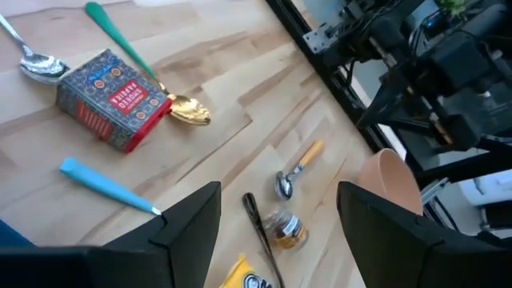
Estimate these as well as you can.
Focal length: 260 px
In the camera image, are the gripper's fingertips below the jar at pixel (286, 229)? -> No
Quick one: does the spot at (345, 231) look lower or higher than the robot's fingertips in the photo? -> Lower
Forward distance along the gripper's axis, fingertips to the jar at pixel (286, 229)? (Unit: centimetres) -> 16.9 centimetres
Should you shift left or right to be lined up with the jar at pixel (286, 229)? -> Right
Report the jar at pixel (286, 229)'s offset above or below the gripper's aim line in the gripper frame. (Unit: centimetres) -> 14.9 centimetres down
